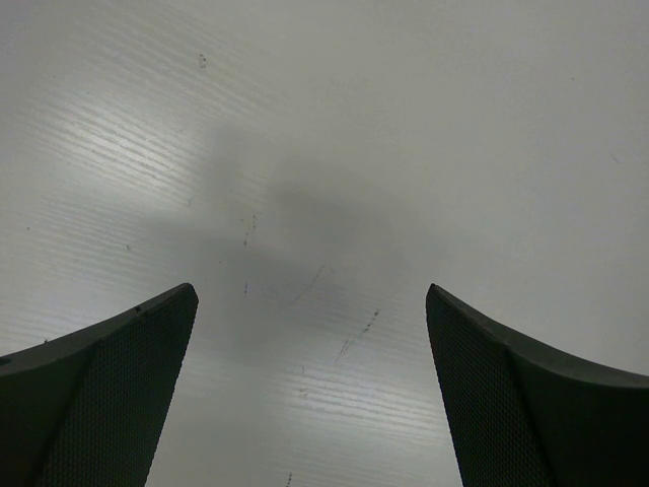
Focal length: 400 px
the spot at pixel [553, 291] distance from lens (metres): 0.321
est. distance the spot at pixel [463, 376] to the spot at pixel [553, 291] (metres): 0.261
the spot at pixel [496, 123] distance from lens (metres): 0.281
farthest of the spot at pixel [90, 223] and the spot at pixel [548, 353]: spot at pixel [90, 223]
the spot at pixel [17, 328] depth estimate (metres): 0.222
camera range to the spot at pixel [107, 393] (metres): 0.089
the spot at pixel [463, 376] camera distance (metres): 0.106
